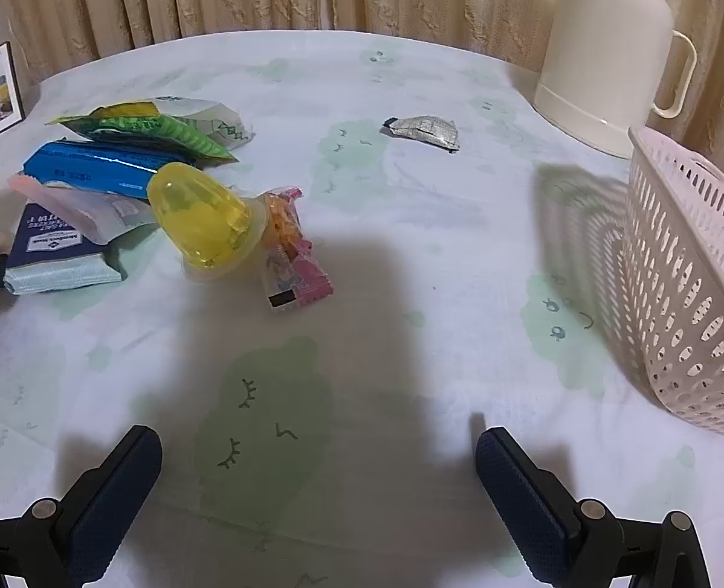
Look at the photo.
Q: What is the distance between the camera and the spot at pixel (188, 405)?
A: 11.3cm.
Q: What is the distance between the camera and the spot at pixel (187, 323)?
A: 13.5cm.
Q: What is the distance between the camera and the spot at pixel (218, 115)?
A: 18.5cm.
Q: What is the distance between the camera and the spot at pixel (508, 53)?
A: 72.0cm.
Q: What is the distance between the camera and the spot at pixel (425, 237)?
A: 17.4cm.
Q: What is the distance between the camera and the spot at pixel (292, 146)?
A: 22.4cm.
